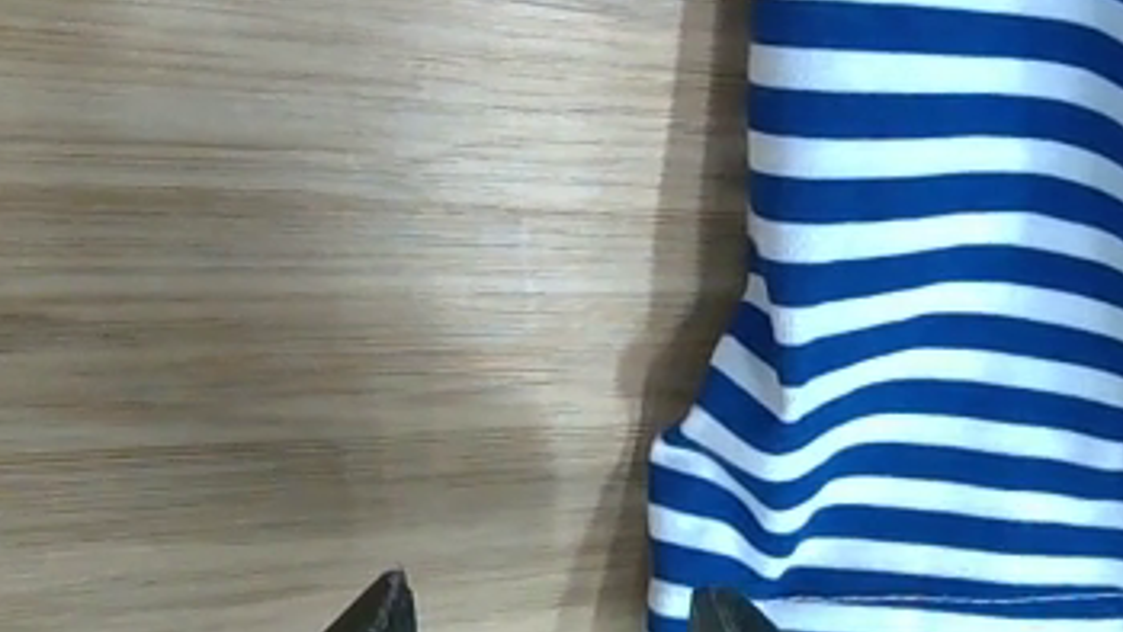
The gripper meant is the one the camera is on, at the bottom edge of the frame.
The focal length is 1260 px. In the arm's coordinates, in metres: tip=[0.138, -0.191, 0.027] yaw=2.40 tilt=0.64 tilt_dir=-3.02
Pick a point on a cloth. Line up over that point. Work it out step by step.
Cloth: pixel (1079, 380)
Where the gripper would land: (495, 546)
Error right in the image ≈ 0.074 m
Error up in the image ≈ 0.019 m
Image right, in the arm's axes = (cos(yaw), sin(yaw)) = (cos(2.40), sin(2.40)) = (-0.737, 0.675)
Image up, in the arm's axes = (-sin(yaw), cos(yaw)) = (-0.675, -0.737)
Move = error right × image right + error up × image up = 0.074 × (-0.737, 0.675) + 0.019 × (-0.675, -0.737) = (-0.067, 0.036) m
New position = tip + move = (0.138, -0.191) + (-0.067, 0.036) = (0.071, -0.155) m
Distance to move = √((-0.067)² + 0.036²) = 0.076 m
Lined up already (within 0.02 m)? 0.076 ≥ 0.02, so no
